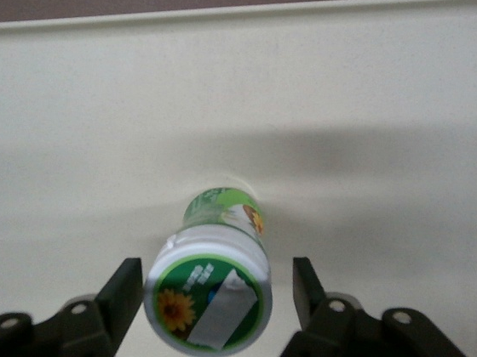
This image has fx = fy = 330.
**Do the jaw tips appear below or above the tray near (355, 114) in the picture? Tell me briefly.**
In the picture, the jaw tips are below the tray near (355, 114).

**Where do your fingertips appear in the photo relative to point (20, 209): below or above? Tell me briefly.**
In the photo, the fingertips are below point (20, 209).

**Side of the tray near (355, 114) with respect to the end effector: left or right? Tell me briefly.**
Compared with the jaws, the tray near (355, 114) is off to the right.

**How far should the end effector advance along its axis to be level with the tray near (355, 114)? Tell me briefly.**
The approach-axis offset between the TCP and the tray near (355, 114) is 56mm.

